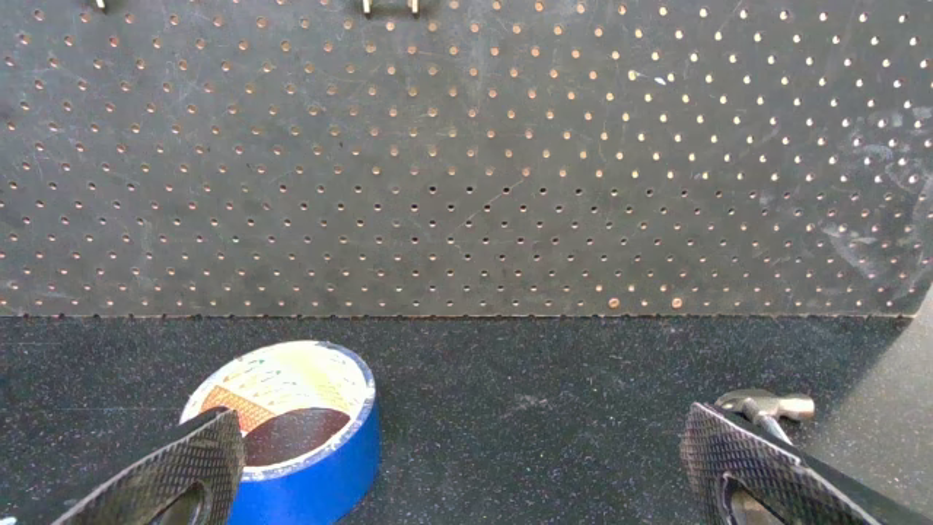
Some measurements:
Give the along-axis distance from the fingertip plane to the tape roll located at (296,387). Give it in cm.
14 cm.
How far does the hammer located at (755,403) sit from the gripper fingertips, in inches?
10 in.
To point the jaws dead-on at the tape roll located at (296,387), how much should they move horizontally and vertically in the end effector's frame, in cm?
10 cm to the left, then 12 cm down.
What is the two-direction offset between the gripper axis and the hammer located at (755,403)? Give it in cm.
17 cm to the right, then 13 cm down.
